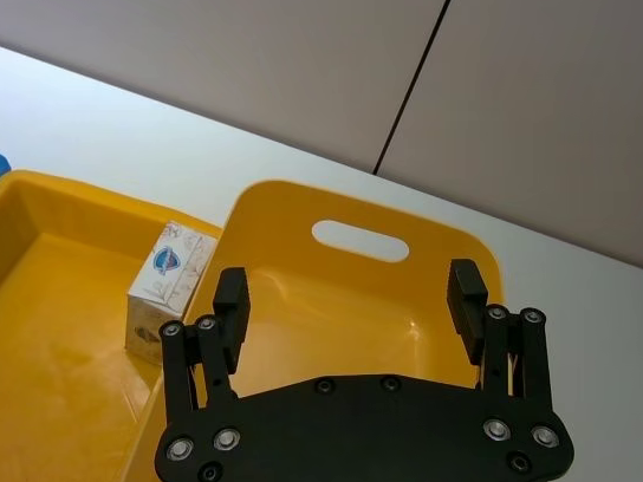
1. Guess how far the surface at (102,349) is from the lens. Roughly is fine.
35 centimetres
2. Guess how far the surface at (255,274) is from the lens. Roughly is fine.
41 centimetres
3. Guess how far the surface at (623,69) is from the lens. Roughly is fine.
35 centimetres
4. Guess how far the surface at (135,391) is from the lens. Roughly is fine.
34 centimetres
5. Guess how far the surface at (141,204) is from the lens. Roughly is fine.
35 centimetres
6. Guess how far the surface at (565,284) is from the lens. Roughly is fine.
49 centimetres
